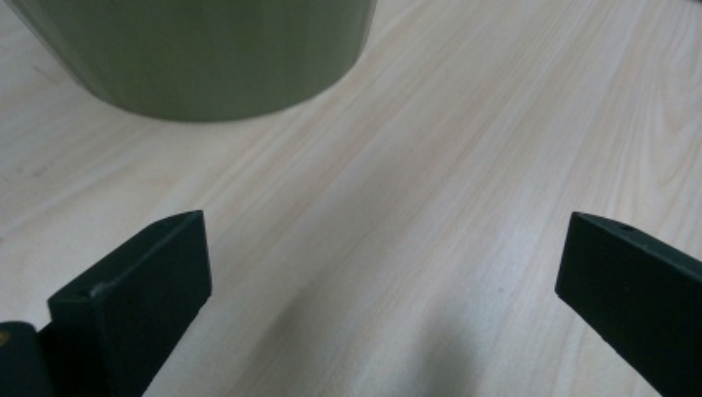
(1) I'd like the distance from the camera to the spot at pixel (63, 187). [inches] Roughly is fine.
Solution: It's about 5 in away.
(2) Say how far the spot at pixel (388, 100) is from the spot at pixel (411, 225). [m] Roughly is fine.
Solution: Roughly 0.07 m.
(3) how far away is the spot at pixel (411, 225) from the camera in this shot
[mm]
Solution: The spot at pixel (411, 225) sits about 142 mm away.
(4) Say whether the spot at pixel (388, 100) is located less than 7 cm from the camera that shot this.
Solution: No.
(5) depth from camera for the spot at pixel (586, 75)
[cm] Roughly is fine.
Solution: The depth is 20 cm.
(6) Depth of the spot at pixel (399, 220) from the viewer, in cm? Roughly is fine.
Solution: The spot at pixel (399, 220) sits about 14 cm away.
